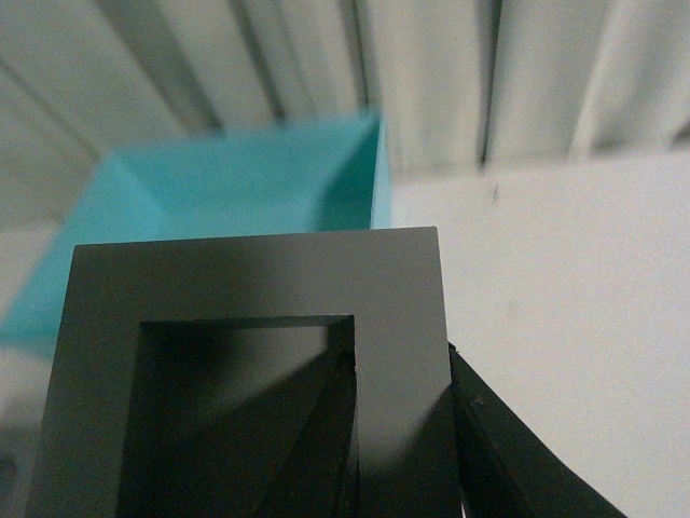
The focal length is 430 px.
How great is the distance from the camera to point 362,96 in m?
0.405

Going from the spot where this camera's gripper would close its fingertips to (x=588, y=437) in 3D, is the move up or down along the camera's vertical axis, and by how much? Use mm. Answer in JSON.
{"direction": "down", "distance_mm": 91}

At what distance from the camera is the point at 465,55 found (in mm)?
376

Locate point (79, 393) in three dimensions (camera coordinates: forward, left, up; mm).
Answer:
(92, 58, -28)

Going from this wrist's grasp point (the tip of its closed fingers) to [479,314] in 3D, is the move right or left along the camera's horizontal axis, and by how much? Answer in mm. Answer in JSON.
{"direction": "right", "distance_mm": 98}

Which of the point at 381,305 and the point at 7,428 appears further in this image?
the point at 7,428

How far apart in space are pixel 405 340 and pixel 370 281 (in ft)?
0.049

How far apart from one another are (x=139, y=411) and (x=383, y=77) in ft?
1.186

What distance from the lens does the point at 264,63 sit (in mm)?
384

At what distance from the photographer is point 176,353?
0.351 feet

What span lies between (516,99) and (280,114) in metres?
0.231

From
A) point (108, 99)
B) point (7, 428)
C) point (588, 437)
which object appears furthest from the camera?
point (108, 99)

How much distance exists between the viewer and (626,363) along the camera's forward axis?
297 mm

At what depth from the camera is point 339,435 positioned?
0.233 ft

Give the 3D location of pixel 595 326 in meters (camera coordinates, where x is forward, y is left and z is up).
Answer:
(0.314, -0.184, -0.046)

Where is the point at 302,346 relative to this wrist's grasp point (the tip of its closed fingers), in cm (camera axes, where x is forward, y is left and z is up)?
(0.5, 1.8, 0.2)

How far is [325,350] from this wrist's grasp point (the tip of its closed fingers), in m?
0.014

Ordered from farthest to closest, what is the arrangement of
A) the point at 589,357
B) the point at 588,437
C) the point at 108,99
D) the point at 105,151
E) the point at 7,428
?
1. the point at 105,151
2. the point at 108,99
3. the point at 7,428
4. the point at 589,357
5. the point at 588,437

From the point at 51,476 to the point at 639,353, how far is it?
13.40 inches

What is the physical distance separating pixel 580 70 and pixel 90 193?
47.0 cm

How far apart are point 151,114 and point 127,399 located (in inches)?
16.51

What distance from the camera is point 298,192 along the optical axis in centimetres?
44.6

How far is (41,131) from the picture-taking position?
45.6 centimetres

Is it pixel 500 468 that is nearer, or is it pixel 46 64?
pixel 500 468

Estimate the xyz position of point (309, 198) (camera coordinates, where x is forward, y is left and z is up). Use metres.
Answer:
(0.443, 0.037, 0.068)

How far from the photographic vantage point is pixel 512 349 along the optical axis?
319mm

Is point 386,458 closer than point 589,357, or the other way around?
point 386,458
